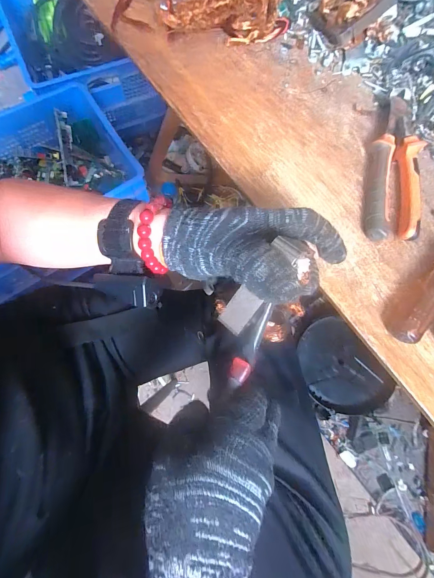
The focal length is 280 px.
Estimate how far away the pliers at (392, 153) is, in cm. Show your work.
Opposite edges: (393, 96), (384, 239)
Physical size across the view ≈ 17.4 cm
Size in the image = sqrt((393 - 384)^2 + (239 - 96)^2) = 143 px
Distance from the camera = focal length * physical size / size in the image = 280 * 17.4 / 143 = 34.1 cm
